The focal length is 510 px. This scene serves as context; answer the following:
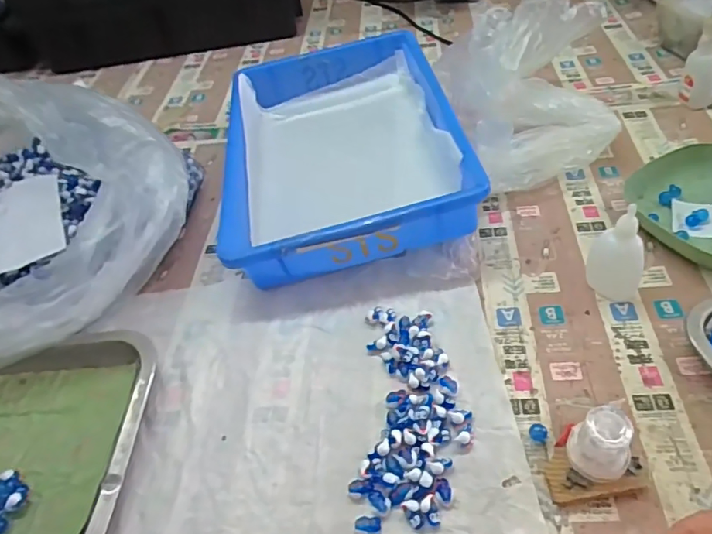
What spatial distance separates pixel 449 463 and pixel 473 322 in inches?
4.94

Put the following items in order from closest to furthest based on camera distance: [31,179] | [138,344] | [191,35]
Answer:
[138,344]
[31,179]
[191,35]

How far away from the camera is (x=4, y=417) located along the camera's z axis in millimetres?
446

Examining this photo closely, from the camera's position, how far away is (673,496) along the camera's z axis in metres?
0.31

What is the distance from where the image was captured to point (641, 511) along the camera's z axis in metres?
0.31

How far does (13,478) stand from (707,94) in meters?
0.77

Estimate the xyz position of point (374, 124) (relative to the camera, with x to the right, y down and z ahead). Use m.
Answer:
(0.024, -0.181, 0.649)

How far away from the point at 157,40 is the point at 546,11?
24.56 inches

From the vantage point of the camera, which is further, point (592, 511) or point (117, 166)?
point (117, 166)

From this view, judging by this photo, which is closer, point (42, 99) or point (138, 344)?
point (138, 344)

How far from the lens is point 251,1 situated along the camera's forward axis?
822mm

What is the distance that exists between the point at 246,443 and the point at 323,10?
2.650ft

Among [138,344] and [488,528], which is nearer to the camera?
[488,528]

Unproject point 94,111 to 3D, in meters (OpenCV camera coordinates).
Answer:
(-0.243, -0.146, 0.503)

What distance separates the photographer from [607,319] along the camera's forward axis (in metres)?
0.41

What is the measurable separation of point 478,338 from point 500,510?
0.444 feet

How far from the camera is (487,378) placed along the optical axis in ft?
1.29

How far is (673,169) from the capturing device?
0.50m

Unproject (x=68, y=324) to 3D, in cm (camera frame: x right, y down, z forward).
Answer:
(-22.8, 4.6, 43.0)

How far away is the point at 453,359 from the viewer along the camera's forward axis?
0.41 meters

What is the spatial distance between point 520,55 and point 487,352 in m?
0.34

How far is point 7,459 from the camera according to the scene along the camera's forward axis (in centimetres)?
41.7

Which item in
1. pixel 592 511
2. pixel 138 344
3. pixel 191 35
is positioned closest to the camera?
pixel 592 511
